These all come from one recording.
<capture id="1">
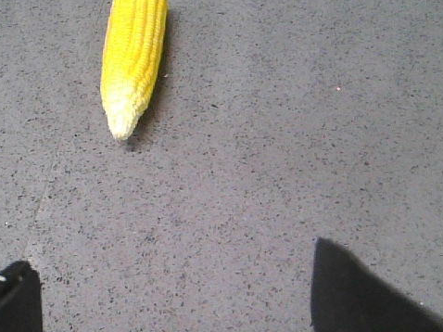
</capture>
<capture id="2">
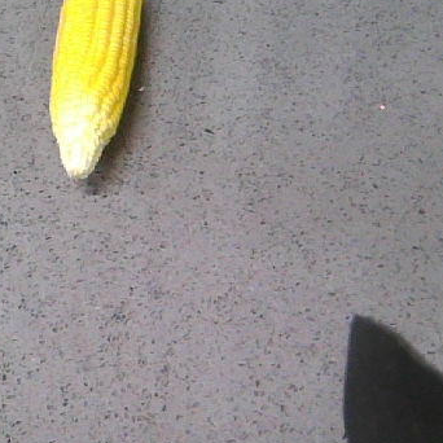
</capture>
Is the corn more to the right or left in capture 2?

left

